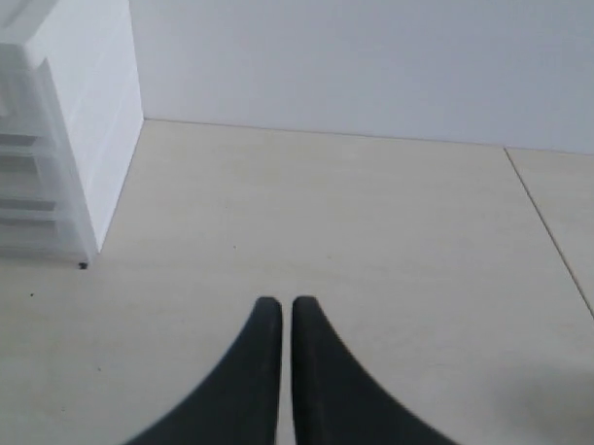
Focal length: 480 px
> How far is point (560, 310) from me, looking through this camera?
50.5cm
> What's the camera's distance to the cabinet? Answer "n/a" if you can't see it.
39.4cm
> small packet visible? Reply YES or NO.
NO
